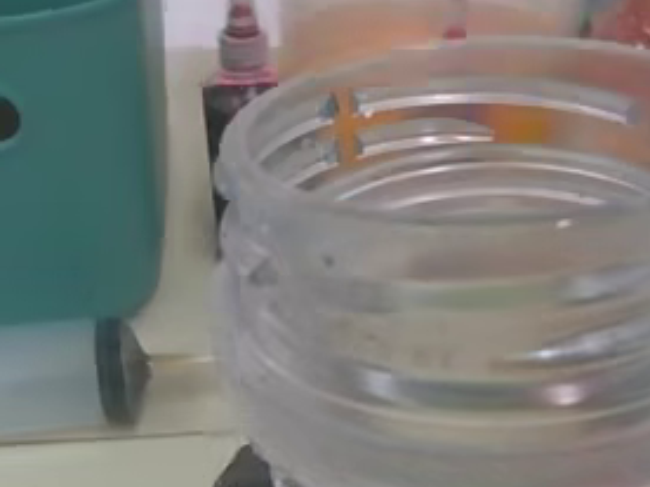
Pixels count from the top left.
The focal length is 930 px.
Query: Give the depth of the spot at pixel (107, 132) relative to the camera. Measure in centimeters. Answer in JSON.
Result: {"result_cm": 36.2}
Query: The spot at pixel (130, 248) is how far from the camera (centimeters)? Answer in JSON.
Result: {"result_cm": 39.5}
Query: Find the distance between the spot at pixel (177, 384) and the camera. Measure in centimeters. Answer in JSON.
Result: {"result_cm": 40.2}
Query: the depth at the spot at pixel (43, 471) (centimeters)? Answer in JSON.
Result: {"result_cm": 36.0}
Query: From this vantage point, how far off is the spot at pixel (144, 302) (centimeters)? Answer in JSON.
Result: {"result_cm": 42.3}
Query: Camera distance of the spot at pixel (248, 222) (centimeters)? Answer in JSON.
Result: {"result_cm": 5.8}
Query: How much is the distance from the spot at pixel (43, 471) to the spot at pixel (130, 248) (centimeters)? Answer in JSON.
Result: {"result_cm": 9.7}
